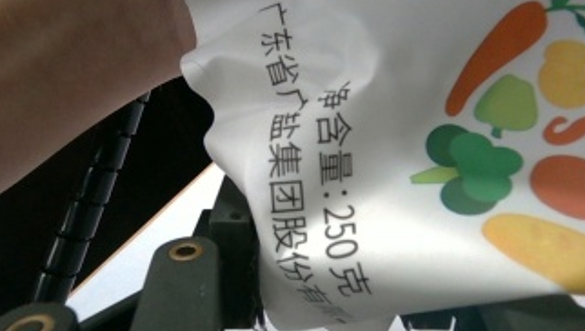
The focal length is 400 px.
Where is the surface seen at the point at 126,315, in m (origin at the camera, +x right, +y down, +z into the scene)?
(-0.030, 0.027, 0.070)

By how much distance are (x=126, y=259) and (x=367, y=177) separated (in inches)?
15.33

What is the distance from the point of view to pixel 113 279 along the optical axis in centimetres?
37.7

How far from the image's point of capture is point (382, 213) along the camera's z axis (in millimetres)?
67

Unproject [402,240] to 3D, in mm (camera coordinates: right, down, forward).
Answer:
(18, 12, 64)

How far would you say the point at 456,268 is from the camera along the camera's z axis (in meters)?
0.062

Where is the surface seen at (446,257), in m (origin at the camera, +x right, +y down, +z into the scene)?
(0.024, 0.014, 0.062)

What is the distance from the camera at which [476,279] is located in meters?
0.061

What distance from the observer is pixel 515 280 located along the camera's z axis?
0.197 ft

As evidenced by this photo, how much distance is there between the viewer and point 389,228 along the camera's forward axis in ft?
0.215

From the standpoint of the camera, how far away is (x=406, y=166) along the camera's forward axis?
0.224ft

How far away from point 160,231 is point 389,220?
0.393 m

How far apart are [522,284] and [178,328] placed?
5.2cm

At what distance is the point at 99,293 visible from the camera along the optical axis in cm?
36.7

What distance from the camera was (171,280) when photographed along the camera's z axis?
0.068m
